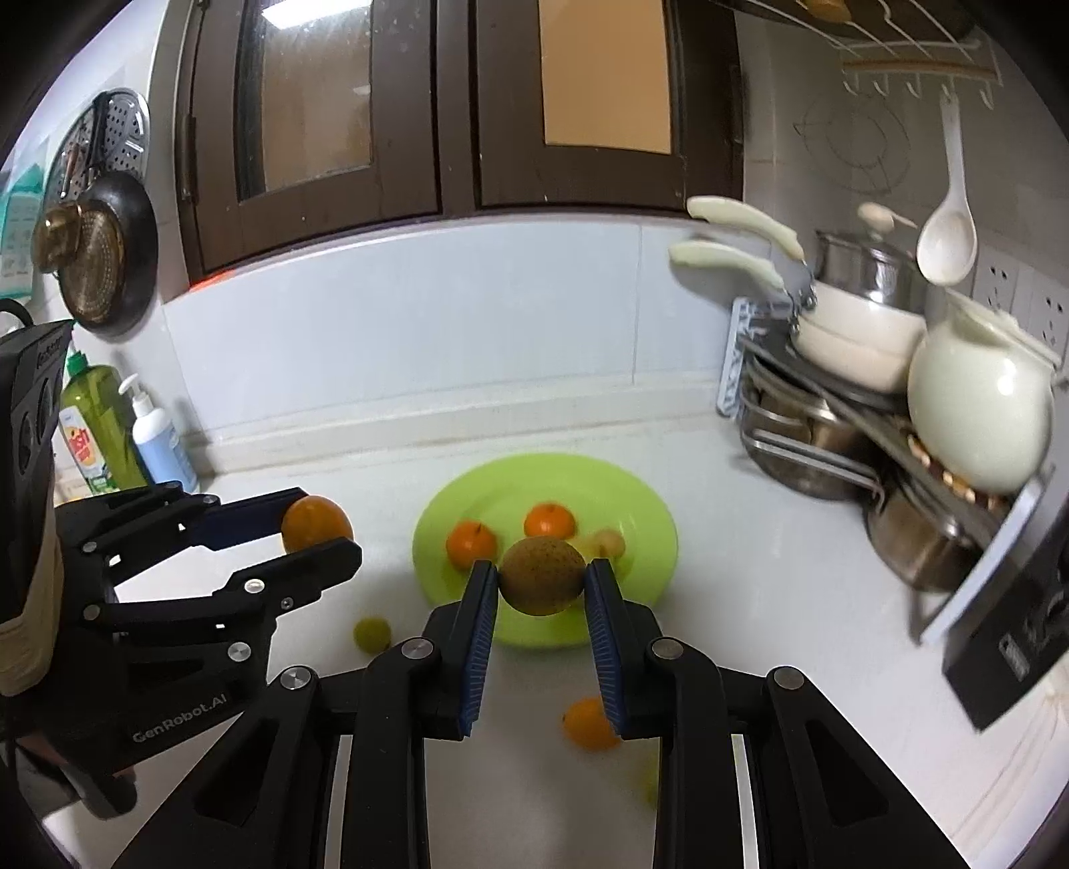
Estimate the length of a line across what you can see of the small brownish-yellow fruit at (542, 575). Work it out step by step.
Real span ≈ 2.4 cm
Opposite edges: (542, 537), (542, 615)
Span in pixels = 615 - 537 = 78 px
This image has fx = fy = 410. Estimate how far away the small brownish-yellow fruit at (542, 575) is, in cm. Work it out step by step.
Distance = focal length · real span / span in pixels = 410 · 2.4 / 78 = 12.6 cm
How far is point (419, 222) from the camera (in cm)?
40.4
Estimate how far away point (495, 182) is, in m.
0.40
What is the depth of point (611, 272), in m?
0.42
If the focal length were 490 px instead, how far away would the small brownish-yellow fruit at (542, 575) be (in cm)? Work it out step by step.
Distance = focal length · real span / span in pixels = 490 · 2.4 / 78 = 15.1 cm
